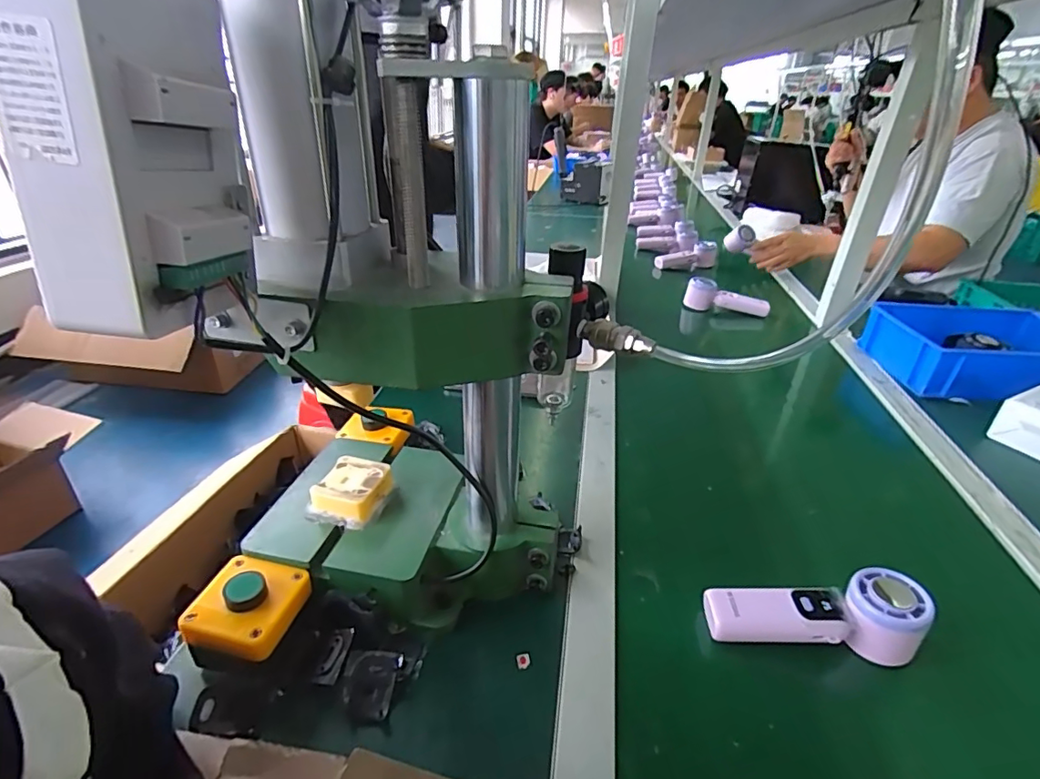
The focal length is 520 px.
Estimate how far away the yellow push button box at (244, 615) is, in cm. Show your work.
Edges: (179, 632), (309, 574)
Real size ~ 11.0 cm
Apparent size = sqrt((309 - 179)**2 + (632 - 574)**2) = 142 px
Distance = focal length * real size / apparent size = 520 * 11.0 / 142 = 40.3 cm
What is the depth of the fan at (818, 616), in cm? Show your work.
Edges: (705, 591), (933, 625)
Real size ~ 18.8 cm
Apparent size = sqrt((933 - 705)**2 + (625 - 591)**2) = 231 px
Distance = focal length * real size / apparent size = 520 * 18.8 / 231 = 42.3 cm
